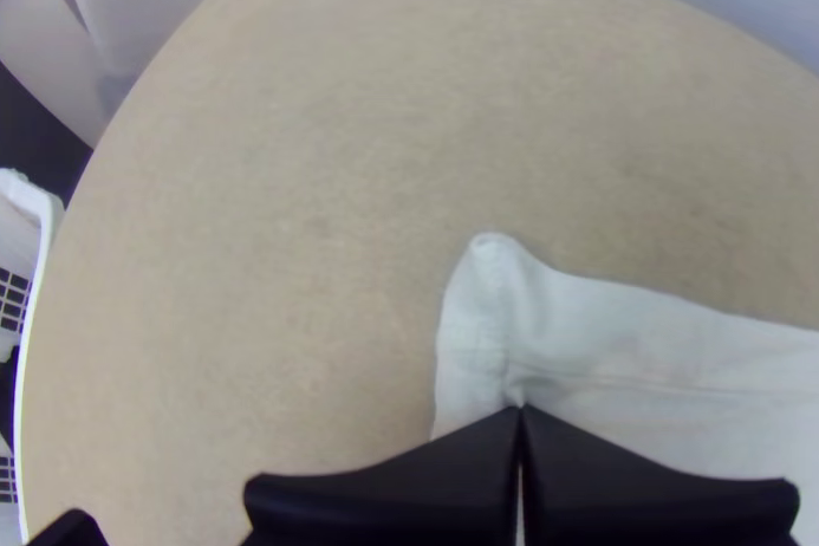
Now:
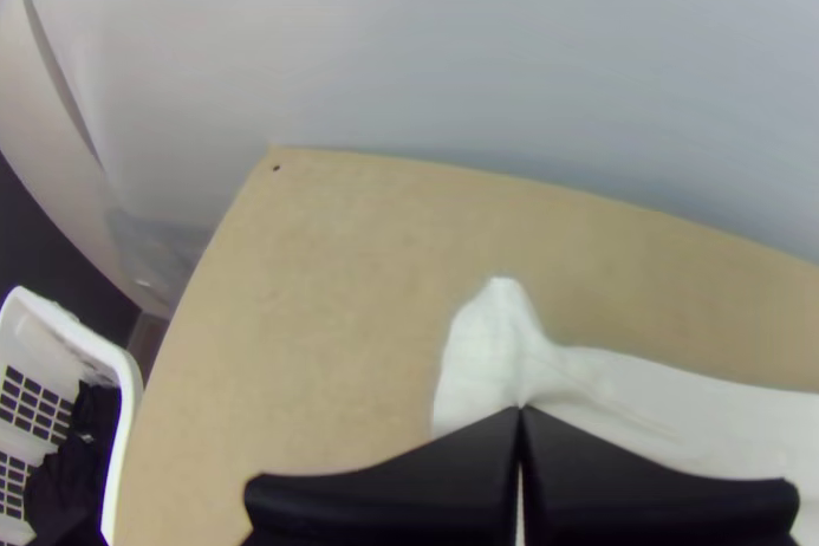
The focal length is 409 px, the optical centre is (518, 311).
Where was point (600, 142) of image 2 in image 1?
out of view
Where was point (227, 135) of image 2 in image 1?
out of view
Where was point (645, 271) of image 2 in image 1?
[754, 83]
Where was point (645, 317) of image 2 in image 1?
[759, 139]
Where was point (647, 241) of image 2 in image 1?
[753, 52]
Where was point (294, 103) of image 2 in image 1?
out of view
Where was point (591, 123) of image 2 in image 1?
out of view
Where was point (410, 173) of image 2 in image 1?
out of view
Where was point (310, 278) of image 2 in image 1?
[256, 50]
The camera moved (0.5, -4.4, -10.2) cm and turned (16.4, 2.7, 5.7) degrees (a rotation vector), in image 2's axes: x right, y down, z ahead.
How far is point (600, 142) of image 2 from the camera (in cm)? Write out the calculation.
Match in image 1: out of view, so can't triangulate
Estimated depth ≈ 28.4 cm
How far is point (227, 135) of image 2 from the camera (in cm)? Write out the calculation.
Match in image 1: out of view, so can't triangulate
Estimated depth ≈ 29.3 cm
